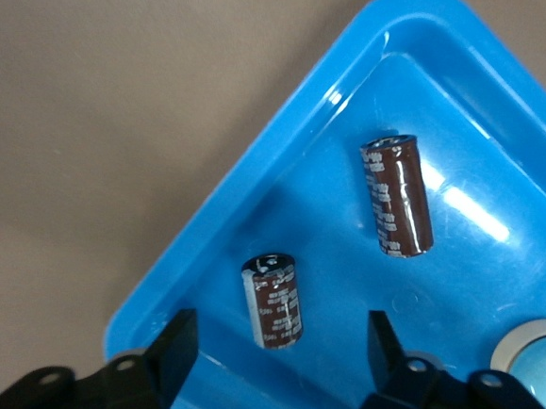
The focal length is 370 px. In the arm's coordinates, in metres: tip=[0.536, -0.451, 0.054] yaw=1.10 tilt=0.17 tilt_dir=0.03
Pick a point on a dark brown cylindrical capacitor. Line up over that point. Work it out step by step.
Dark brown cylindrical capacitor: pixel (392, 170)
Going straight down, the gripper lands at: (280, 300)
Gap right in the image ≈ 0.057 m
Gap up in the image ≈ 0.069 m
Image right, in the arm's axes = (cos(yaw), sin(yaw)) = (cos(1.10), sin(1.10)) = (0.454, 0.891)
Image up, in the arm's axes = (-sin(yaw), cos(yaw)) = (-0.891, 0.454)
Move = gap right × image right + gap up × image up = 0.057 × (0.454, 0.891) + 0.069 × (-0.891, 0.454) = (-0.036, 0.082) m
New position = tip + move = (0.536, -0.451) + (-0.036, 0.082) = (0.500, -0.369) m
Distance to move = √((-0.036)² + 0.082²) = 0.090 m
Already lined up (within 0.02 m)? 0.090 ≥ 0.02, so no
